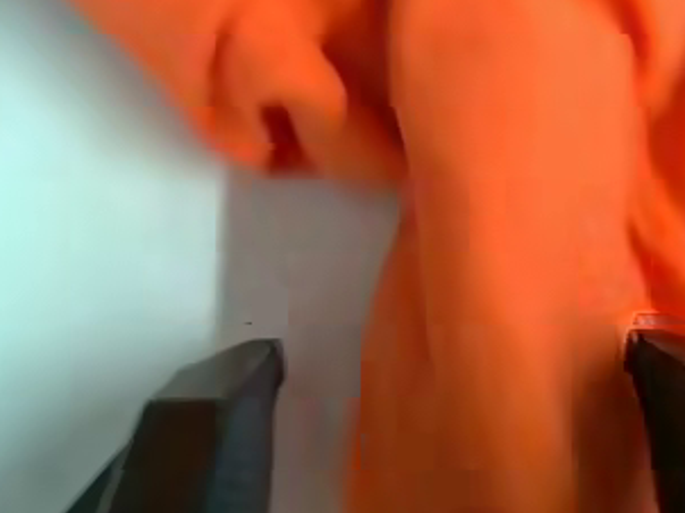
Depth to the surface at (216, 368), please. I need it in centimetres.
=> about 8 centimetres
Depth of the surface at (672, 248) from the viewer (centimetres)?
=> about 11 centimetres
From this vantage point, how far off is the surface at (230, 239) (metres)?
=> about 0.11 metres
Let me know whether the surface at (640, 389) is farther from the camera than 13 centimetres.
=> no
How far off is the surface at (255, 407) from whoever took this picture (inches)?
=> about 3 inches
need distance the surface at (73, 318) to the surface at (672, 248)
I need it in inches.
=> about 3 inches
